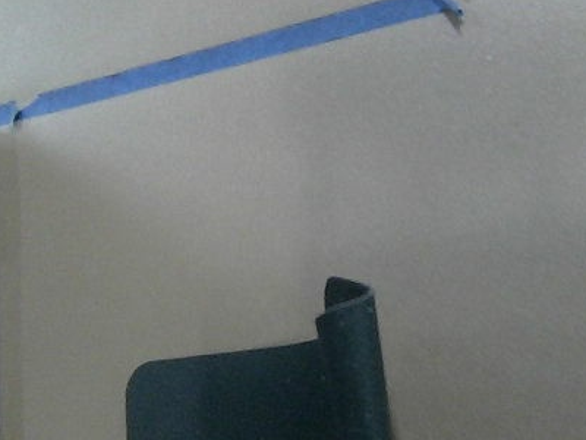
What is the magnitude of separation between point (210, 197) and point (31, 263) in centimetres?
7.9

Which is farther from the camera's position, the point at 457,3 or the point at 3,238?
the point at 3,238

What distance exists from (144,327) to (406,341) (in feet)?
0.30

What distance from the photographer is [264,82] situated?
0.23m

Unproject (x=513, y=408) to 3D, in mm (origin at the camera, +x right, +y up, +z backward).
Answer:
(61, -52, -183)

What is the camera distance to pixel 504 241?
0.19m

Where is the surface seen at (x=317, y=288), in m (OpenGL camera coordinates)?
(0.008, -0.021, -0.212)

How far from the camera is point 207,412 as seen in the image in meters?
0.22

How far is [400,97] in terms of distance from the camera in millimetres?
214

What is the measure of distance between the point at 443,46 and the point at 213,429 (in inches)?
5.54

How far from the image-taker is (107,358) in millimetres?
238

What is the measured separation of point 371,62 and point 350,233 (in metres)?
0.06

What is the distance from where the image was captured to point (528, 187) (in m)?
0.19

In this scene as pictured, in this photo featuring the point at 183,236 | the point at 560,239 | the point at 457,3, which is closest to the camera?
the point at 560,239

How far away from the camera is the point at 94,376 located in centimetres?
23.9

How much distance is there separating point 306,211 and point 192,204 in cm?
4.3

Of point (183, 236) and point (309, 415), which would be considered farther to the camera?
point (183, 236)

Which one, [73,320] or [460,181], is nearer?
[460,181]

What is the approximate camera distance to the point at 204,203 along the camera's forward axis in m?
0.23

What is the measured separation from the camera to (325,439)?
0.20 m

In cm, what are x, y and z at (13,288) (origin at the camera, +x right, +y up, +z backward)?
(-10.5, -2.6, -26.1)

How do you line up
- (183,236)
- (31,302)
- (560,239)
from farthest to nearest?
(31,302) → (183,236) → (560,239)
